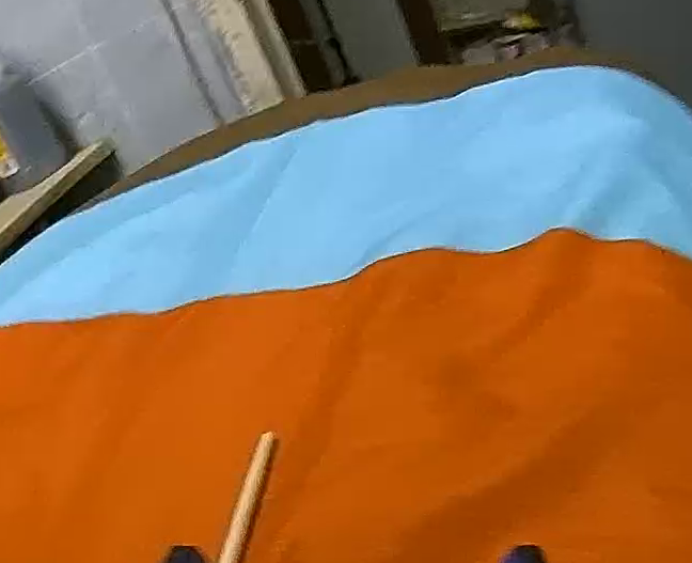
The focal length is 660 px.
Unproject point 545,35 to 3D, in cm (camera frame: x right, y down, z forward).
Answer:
(49.3, -63.6, 153.3)

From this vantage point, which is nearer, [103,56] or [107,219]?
[107,219]

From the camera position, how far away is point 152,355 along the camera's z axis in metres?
0.275

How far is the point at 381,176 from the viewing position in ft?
1.040

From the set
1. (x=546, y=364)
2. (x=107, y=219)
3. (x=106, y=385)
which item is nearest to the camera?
(x=546, y=364)

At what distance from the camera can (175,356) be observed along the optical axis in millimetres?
266

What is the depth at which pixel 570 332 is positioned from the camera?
0.197 metres

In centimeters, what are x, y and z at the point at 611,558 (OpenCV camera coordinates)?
(6.2, 6.2, 13.4)

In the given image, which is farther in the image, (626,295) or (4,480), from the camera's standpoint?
(4,480)

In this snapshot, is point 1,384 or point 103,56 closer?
point 1,384

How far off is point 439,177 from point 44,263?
10.58 inches

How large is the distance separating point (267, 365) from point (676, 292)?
14.8cm

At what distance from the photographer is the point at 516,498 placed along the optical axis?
157 mm

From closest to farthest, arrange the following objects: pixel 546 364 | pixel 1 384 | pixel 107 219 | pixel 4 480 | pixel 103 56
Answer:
pixel 546 364 → pixel 4 480 → pixel 1 384 → pixel 107 219 → pixel 103 56

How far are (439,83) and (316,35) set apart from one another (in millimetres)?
497

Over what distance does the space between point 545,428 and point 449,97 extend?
0.239 m

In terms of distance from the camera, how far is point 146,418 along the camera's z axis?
23.9 centimetres

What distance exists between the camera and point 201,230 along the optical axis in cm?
35.3

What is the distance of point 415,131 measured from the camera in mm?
340

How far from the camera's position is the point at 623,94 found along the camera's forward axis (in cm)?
30.3

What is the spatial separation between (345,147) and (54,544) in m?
0.247

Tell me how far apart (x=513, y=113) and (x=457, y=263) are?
116mm

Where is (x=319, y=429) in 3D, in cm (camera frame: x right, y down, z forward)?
(-0.8, 4.6, 20.1)
